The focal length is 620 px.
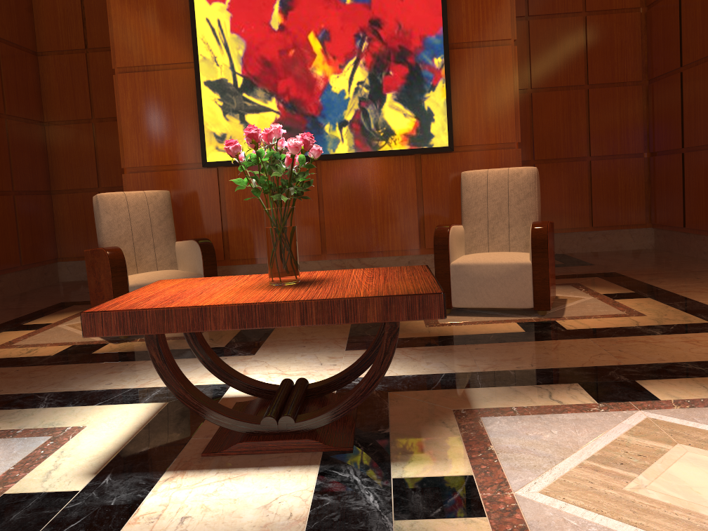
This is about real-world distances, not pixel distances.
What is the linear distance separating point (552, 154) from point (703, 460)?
18.2 ft

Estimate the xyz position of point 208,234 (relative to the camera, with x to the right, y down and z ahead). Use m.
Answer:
(-1.18, -0.25, 5.06)

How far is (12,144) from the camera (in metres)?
6.56

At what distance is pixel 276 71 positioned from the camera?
4.82m

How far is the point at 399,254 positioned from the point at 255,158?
2.95 m

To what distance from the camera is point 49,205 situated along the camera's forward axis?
285 inches

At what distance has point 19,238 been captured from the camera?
21.8 feet

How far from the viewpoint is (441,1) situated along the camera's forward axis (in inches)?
185

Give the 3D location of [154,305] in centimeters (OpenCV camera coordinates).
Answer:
(-65, 13, 204)

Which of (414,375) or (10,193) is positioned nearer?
(414,375)

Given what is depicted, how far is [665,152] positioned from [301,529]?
6341 mm

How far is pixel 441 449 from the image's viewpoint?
2080mm

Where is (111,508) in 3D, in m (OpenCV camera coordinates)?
(-0.70, 0.70, 1.82)

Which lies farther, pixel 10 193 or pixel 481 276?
pixel 10 193

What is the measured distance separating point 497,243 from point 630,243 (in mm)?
3499

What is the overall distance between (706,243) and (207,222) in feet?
15.3

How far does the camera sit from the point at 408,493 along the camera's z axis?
1.80m

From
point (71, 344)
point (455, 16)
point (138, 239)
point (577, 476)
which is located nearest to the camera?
point (577, 476)

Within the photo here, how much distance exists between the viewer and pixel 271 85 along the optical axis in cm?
483

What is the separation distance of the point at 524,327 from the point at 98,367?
95.4 inches

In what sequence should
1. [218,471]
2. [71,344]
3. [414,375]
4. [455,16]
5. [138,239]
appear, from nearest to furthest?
[218,471]
[414,375]
[71,344]
[138,239]
[455,16]

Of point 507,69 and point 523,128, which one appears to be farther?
point 523,128

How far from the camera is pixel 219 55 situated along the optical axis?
4.82 m
